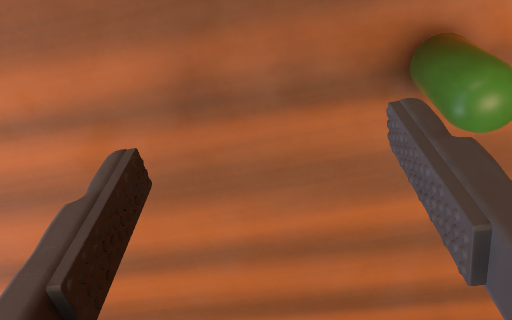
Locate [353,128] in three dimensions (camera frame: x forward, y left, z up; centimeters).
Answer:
(19.2, -4.6, 1.5)

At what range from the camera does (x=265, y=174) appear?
0.206 m

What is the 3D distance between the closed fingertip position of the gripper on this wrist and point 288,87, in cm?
5.7

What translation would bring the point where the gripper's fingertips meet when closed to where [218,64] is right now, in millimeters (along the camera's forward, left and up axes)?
(43, 18, 37)

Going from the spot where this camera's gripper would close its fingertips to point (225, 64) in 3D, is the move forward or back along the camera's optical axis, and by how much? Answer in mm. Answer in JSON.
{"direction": "forward", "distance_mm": 43}

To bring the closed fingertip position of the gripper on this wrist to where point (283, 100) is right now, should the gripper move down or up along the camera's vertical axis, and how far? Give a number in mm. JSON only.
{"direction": "up", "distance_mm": 22}

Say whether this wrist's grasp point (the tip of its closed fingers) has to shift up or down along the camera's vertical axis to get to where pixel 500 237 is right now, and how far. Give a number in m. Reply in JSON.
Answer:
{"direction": "down", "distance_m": 0.018}

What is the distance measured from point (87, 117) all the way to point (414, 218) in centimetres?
17.4

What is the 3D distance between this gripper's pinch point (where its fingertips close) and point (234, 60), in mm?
58

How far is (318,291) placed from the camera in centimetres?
24.9

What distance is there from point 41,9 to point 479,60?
16.7 cm

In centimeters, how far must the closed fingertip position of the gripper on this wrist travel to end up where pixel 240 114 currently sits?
5.8

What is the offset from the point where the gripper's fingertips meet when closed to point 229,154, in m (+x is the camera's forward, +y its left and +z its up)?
(0.066, 0.015, -0.002)

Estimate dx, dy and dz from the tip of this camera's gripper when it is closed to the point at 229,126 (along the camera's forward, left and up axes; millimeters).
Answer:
(58, 15, 11)

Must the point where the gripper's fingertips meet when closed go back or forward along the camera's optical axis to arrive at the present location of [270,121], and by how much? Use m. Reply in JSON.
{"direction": "forward", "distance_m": 0.057}

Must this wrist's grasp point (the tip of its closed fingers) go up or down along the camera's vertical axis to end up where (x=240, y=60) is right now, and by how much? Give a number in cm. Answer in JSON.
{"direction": "up", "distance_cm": 3.8}

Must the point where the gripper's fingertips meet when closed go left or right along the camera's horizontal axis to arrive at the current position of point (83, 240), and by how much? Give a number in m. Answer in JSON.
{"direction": "left", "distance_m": 0.043}

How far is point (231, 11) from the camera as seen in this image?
0.166 metres

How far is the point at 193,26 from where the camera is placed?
6.68 inches

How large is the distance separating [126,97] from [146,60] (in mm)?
21
